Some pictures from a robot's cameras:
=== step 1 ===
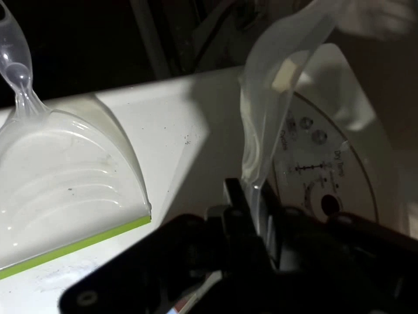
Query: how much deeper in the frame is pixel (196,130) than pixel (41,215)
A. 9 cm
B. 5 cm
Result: A
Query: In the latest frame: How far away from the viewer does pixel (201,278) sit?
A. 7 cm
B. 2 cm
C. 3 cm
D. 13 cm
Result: D
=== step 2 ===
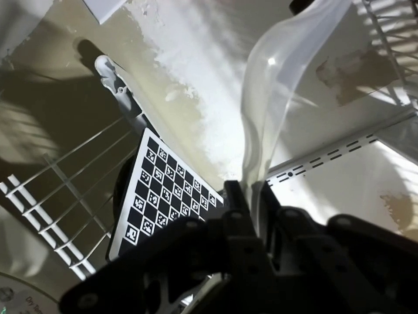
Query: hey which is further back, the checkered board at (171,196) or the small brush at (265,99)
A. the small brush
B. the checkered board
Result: B
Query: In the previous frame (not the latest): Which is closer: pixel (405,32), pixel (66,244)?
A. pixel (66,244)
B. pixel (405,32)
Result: A
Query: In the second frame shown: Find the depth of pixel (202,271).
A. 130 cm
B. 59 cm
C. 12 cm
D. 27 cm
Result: C
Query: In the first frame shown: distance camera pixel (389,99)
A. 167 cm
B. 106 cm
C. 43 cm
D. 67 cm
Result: D
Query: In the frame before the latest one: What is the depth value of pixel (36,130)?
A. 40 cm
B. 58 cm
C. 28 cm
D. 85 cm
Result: A
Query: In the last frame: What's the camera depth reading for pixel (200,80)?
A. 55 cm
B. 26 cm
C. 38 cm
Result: A
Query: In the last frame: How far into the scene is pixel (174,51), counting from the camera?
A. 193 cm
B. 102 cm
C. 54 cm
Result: C
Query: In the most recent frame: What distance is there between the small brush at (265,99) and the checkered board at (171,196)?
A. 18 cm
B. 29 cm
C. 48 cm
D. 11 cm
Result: B
